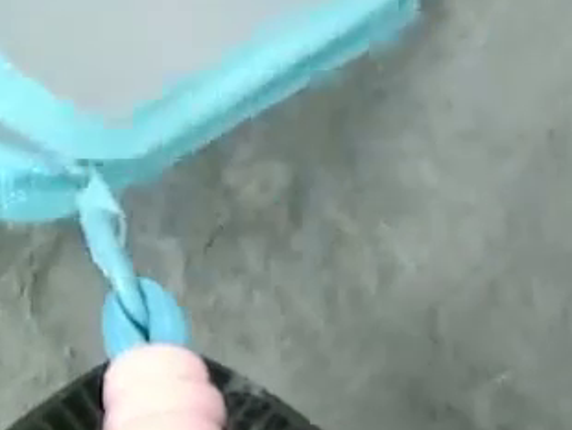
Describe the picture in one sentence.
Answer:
A pale surface with a bright turquoise edge is seen above a mottled grey surface, with a twisted blue piece, a pink rounded item and a dark ridged curved object below it.
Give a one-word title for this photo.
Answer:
Turquoise
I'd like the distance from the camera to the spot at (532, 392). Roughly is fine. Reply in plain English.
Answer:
Relative to the camera, the spot at (532, 392) sits at a depth of 0.30 m.
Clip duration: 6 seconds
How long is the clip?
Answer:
The clip is 6 seconds long.
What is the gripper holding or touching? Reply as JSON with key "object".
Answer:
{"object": "pink rounded item"}
